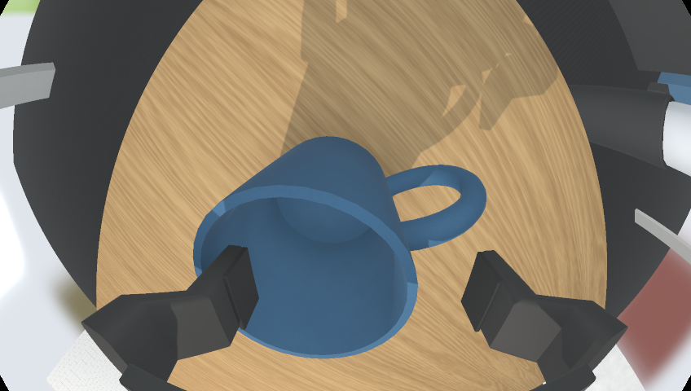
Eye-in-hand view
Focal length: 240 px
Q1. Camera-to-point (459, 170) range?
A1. 3.7 inches.

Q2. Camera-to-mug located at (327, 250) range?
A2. 5.8 inches.

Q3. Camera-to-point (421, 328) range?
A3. 7.5 inches.

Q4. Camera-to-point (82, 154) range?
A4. 44.3 inches.

